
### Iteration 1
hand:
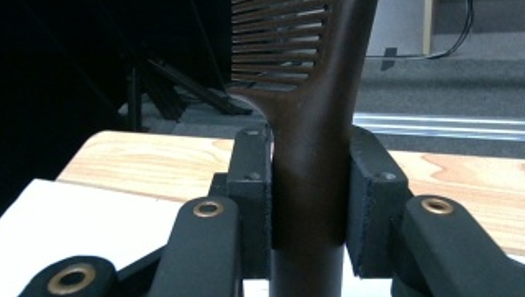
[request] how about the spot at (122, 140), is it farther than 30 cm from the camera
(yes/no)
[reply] Yes.
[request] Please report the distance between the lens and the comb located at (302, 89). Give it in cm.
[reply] About 8.9 cm from the camera.
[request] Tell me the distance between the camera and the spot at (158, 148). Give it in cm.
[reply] Roughly 45.7 cm from the viewpoint.
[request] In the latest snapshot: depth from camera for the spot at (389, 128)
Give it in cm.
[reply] Roughly 116.5 cm.
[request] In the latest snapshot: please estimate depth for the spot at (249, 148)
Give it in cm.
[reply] 9.6 cm from the camera.

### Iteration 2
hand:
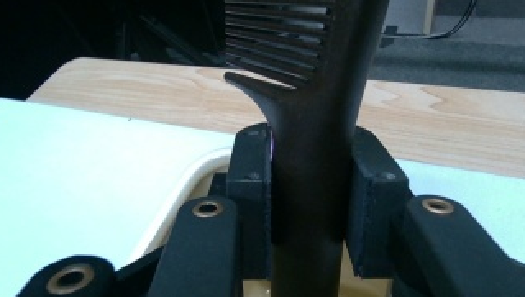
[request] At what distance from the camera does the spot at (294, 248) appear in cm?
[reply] Roughly 9.3 cm.
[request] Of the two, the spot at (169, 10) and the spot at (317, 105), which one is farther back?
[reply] Farther: the spot at (169, 10)

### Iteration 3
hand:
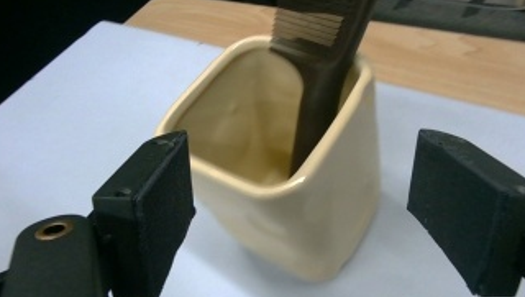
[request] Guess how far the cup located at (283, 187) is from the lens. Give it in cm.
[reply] About 12.7 cm from the camera.

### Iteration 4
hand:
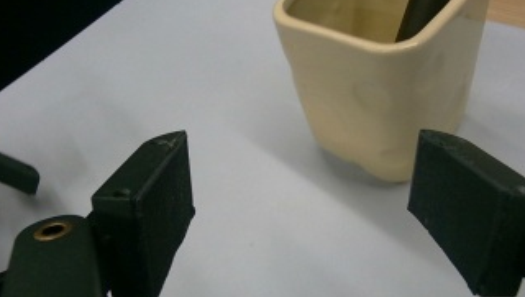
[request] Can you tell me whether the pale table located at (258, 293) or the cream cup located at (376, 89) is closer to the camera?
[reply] The cream cup is closest.
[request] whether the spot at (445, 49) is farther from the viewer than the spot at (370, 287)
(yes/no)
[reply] No.
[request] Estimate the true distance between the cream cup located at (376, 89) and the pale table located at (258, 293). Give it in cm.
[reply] Somewhere around 13.4 cm.
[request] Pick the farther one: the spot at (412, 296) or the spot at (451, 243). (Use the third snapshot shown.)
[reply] That would be the spot at (412, 296).
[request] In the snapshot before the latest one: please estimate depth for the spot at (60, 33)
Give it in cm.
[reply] I'd estimate 104.8 cm.
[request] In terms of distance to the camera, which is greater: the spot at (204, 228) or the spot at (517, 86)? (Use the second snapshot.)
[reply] The spot at (517, 86) is the more distant one.
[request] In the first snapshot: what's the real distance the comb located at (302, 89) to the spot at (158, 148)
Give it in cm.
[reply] ~39.5 cm
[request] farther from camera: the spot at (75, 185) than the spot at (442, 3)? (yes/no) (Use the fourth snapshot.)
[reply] Yes.
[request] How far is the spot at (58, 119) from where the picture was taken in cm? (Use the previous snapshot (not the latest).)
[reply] Depth: 39.8 cm.
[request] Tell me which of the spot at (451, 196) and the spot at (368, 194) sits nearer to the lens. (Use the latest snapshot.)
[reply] Pretty sure it's the spot at (451, 196).
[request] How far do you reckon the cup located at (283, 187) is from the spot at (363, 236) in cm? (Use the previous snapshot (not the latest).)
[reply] I get 11.5 cm.
